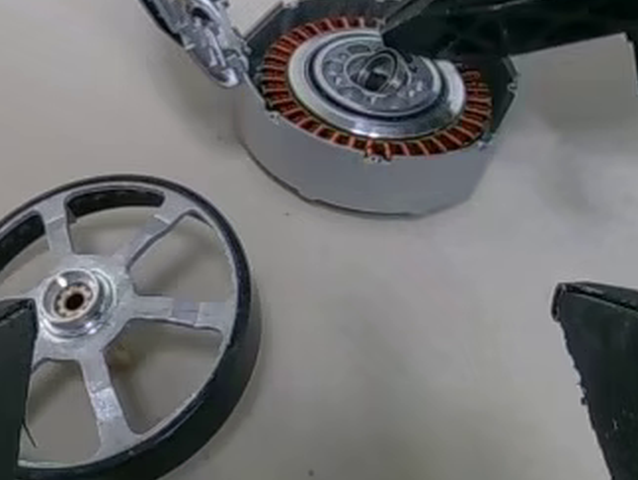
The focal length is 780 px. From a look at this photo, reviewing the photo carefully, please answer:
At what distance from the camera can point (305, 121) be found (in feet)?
0.748

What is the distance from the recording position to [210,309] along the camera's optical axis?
0.173 m

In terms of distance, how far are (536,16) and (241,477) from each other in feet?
0.465

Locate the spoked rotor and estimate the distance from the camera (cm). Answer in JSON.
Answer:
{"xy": [95, 334], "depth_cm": 17.1}

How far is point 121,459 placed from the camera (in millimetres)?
155

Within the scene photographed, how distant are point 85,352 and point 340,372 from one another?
7.0cm

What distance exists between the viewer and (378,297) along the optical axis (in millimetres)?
228

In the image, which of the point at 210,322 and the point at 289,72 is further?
the point at 289,72

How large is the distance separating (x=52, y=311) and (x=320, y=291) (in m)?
0.080

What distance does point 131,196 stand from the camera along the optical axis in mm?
200

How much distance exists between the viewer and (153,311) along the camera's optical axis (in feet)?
0.571

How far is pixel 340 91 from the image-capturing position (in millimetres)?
236

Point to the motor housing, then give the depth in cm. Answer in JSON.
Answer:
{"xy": [372, 99], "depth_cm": 23.5}

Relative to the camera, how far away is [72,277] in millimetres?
178

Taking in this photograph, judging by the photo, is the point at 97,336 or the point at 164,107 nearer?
the point at 97,336

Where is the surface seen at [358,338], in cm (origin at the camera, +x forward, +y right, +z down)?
(21.7, 1.0, 2.7)

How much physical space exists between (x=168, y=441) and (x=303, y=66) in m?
0.129

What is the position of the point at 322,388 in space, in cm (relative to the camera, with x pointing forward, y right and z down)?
(20.6, 0.1, 3.8)
